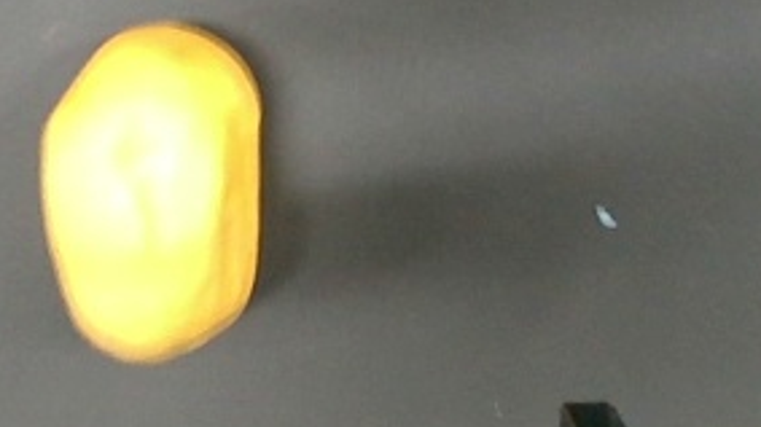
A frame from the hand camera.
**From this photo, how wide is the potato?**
about 59 millimeters

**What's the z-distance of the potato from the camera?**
about 269 millimeters

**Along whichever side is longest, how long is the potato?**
about 93 millimeters

